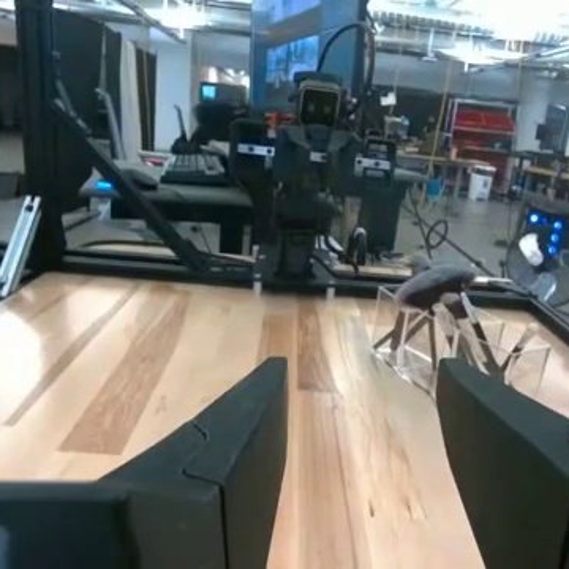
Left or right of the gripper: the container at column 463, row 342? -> right
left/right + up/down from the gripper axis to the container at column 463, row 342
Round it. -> right by 13 centimetres / down by 16 centimetres
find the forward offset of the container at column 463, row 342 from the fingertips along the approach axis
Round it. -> 33 centimetres
